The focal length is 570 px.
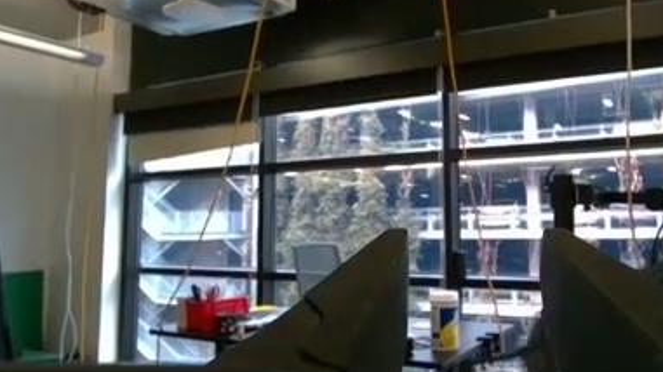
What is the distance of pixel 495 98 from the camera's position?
11.150 ft

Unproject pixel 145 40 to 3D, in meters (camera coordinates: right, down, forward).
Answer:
(-1.547, -1.234, 4.992)

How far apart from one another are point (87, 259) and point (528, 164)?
3.58 meters

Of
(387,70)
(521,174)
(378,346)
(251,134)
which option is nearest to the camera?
(378,346)

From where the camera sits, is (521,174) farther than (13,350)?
No

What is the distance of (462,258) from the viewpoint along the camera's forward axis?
3.46 meters

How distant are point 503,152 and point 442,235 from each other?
0.66 m

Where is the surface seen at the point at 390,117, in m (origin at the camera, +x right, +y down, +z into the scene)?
(0.409, -0.468, 3.806)

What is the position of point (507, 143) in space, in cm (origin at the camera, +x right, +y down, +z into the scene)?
(108.6, -26.1, 335.7)

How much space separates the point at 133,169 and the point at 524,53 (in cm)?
347.2

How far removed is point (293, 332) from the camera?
67 mm

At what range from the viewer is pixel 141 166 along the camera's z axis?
504.9cm

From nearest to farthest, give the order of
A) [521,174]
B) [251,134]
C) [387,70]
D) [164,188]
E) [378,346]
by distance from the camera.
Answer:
[378,346], [521,174], [387,70], [251,134], [164,188]

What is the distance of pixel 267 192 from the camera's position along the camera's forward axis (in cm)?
437.0

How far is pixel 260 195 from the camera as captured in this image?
4.40 meters

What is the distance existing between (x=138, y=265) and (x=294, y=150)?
1808mm

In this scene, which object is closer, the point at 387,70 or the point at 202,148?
the point at 387,70

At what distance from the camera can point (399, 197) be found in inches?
147.73

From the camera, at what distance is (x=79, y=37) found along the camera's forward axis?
4.83m

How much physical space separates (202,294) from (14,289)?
8.832 feet

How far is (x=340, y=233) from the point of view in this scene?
13.123 ft

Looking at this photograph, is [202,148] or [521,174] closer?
[521,174]

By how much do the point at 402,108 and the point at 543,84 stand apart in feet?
3.13
